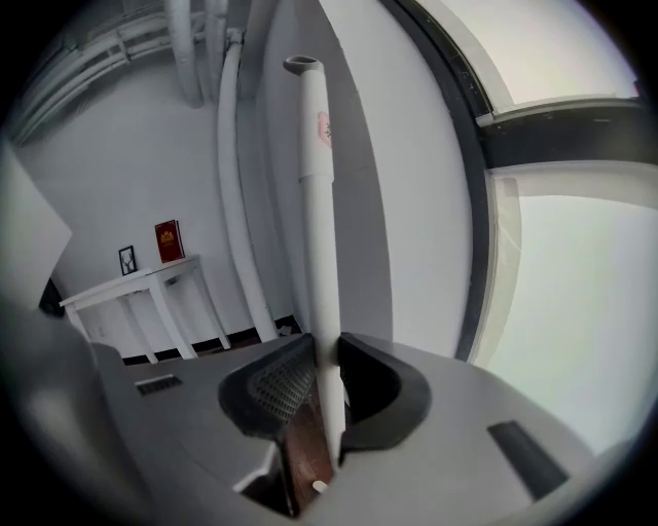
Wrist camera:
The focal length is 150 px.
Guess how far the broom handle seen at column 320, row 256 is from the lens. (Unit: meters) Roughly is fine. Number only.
0.10
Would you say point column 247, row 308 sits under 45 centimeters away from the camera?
nope
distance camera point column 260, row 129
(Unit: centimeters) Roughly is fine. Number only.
90
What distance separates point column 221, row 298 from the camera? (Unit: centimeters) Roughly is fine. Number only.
101
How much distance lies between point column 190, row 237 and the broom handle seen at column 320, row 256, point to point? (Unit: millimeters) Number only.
1256
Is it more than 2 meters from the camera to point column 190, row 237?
nope
